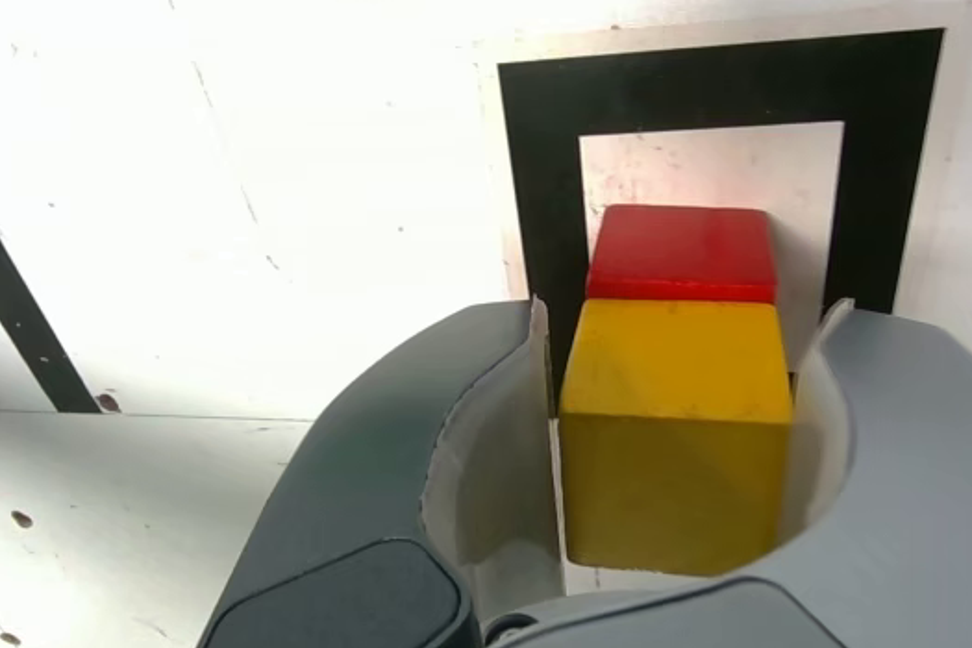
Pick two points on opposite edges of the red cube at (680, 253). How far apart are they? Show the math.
Actual size ≈ 3.9 cm
Edge pixels: (596, 251), (773, 256)
Apparent size = √((773 - 596)² + (256 - 251)²) = 177 px
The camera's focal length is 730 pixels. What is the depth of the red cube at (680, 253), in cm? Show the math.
Distance from the camera = focal length × actual size / apparent size = 730 × 3.9 / 177 = 16.1 cm
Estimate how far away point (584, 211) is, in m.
0.189
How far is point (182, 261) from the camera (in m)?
0.221
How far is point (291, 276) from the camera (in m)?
0.217
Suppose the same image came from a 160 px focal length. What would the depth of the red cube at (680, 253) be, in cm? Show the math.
Distance from the camera = focal length × actual size / apparent size = 160 × 3.9 / 177 = 3.5 cm
